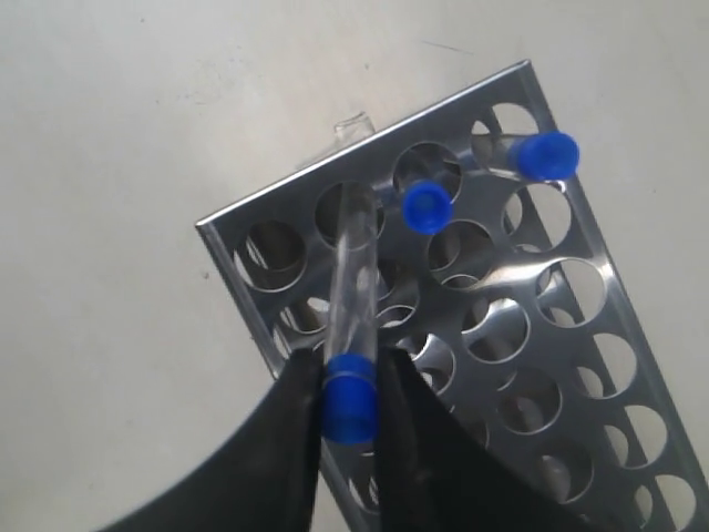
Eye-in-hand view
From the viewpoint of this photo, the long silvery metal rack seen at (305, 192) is 16 centimetres away.
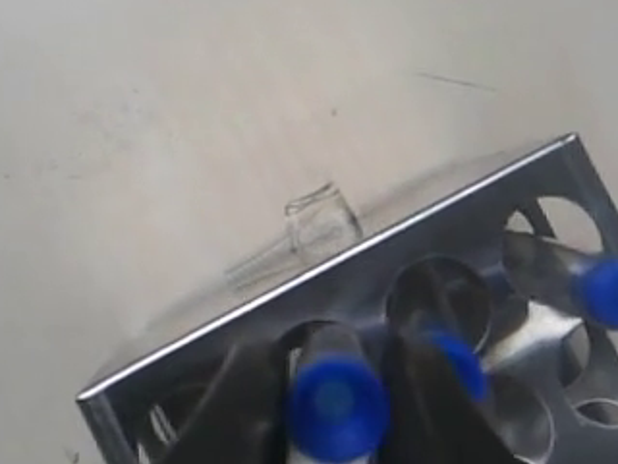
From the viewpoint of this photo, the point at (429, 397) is 10 centimetres away.
